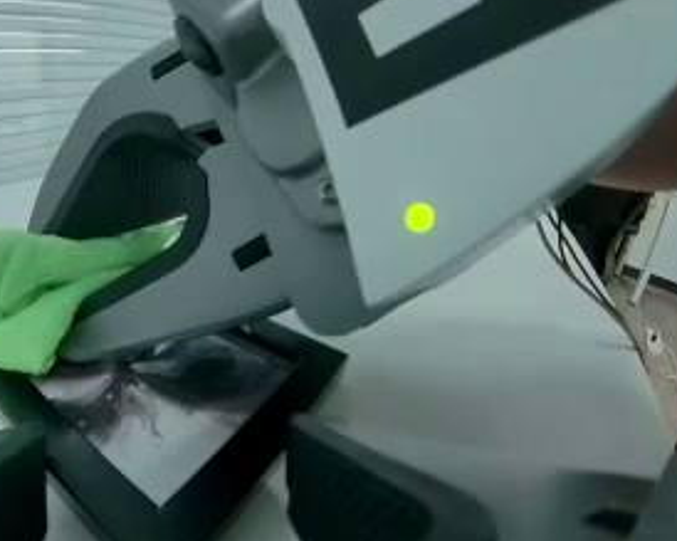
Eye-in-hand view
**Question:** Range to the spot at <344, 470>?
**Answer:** Approximately 73 mm.

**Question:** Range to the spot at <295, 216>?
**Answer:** Approximately 108 mm.

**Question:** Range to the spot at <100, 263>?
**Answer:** Approximately 120 mm.

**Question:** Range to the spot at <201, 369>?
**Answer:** Approximately 141 mm.

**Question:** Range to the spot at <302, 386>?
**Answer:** Approximately 147 mm.

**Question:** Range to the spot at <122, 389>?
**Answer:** Approximately 118 mm.

